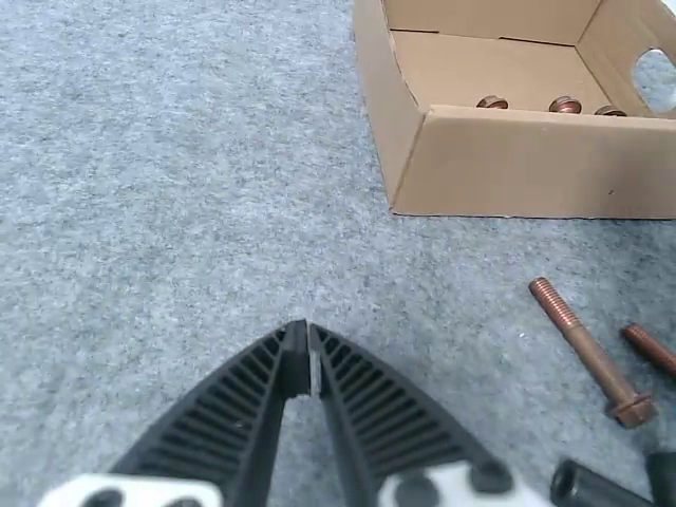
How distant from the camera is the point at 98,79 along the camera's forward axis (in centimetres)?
28.5

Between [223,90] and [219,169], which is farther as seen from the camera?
[223,90]

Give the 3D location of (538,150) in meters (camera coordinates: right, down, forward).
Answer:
(0.095, -0.049, 0.225)

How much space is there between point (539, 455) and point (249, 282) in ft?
0.464

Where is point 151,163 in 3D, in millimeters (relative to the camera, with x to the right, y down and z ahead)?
(-97, -48, 251)

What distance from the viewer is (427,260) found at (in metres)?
0.241

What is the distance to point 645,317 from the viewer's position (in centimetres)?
24.1

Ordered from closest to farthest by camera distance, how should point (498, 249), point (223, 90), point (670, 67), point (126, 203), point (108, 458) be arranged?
point (108, 458), point (126, 203), point (498, 249), point (223, 90), point (670, 67)

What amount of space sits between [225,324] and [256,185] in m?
0.083

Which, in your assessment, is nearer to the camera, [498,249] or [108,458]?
[108,458]

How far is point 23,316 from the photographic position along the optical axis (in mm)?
193

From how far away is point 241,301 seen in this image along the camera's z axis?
0.693 ft

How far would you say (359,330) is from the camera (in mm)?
212

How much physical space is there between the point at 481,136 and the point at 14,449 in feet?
0.722

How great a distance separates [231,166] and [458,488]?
0.218 metres

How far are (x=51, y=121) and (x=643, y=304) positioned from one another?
32.8 cm

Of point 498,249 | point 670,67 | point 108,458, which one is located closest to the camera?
point 108,458

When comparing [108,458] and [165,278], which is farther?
[165,278]

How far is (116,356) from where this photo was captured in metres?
0.189

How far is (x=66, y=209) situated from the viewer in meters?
0.225

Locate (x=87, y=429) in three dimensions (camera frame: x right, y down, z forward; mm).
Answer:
(-90, 63, 172)

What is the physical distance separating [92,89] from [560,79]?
0.323 meters

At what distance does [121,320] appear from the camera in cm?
19.8
